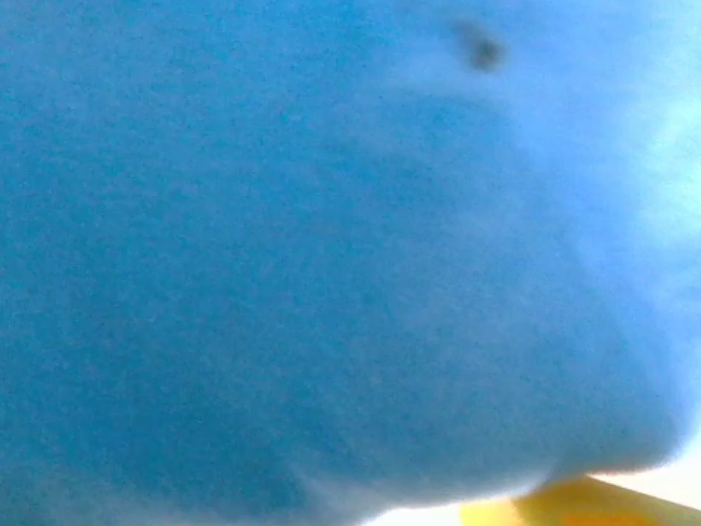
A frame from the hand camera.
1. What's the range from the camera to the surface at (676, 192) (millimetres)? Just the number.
81
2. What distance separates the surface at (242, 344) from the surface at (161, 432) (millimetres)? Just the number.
13
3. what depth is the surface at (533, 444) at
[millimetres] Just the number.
75
